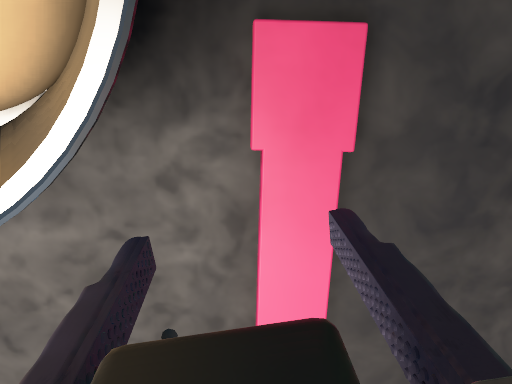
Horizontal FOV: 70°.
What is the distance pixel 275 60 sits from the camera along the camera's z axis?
0.736 feet

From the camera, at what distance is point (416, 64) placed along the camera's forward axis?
0.804 ft

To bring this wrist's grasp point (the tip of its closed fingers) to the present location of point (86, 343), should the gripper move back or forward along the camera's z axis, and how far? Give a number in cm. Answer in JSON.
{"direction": "back", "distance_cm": 6.8}

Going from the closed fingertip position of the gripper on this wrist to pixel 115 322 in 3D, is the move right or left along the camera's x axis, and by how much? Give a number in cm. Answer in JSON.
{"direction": "left", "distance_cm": 3.7}

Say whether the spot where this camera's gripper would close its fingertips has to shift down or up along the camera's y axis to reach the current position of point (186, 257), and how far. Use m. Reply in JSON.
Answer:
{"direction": "down", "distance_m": 0.029}

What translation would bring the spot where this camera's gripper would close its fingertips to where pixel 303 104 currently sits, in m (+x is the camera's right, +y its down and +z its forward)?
(0.037, -0.078, 0.066)

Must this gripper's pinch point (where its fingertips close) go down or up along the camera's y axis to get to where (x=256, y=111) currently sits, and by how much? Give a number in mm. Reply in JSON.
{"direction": "up", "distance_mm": 73}

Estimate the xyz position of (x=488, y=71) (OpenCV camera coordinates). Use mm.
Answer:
(158, -82, 248)

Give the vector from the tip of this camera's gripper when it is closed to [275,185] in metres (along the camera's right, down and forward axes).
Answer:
(0.020, -0.026, 0.082)

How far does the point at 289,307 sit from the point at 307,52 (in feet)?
0.60

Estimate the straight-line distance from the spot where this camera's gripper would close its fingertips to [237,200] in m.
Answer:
0.10

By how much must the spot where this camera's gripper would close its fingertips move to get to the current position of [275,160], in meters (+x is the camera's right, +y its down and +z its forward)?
(0.020, -0.043, 0.077)

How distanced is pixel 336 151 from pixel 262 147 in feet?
0.16

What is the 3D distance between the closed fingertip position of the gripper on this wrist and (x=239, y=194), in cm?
10.5

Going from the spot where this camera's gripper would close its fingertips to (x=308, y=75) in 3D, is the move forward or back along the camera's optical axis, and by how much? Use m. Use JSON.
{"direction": "forward", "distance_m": 0.061}

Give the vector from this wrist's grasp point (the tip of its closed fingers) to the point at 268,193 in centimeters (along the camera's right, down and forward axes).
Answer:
(1.5, -2.1, 8.4)

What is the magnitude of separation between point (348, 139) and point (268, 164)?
5.5 centimetres

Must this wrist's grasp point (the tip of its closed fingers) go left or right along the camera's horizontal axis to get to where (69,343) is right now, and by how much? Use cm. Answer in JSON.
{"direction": "left", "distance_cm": 4.4}

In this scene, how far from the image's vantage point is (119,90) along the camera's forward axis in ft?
0.80

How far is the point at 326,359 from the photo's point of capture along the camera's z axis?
4.1 centimetres
